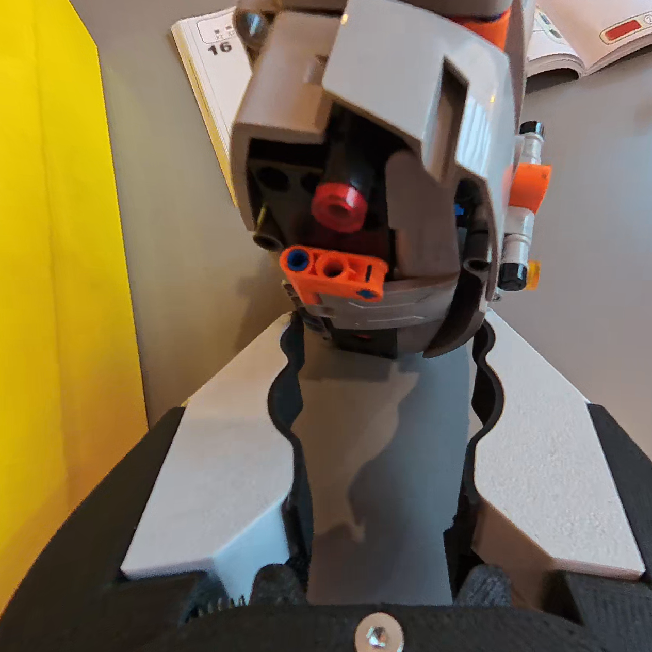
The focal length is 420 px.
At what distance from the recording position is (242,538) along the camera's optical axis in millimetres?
66

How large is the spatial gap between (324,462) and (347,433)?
0.014 m

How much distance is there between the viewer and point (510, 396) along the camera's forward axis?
0.087 meters

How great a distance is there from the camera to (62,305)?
0.141m

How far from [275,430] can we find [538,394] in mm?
58

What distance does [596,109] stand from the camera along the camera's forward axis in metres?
0.189

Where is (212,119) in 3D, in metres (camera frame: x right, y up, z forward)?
(-0.053, 0.101, 0.225)

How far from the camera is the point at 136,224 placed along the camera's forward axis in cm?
21.1

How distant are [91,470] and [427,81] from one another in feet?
0.422

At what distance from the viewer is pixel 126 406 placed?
0.160m

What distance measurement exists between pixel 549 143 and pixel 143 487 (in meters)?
0.210

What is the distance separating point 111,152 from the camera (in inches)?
8.96

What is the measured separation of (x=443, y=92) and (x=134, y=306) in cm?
16.8

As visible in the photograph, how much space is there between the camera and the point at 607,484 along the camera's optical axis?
65 mm

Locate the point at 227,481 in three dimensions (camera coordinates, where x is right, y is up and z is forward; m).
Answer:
(-0.017, -0.028, 0.077)

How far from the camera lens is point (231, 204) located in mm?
206

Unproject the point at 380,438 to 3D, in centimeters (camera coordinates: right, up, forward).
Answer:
(2.2, -4.3, 15.4)
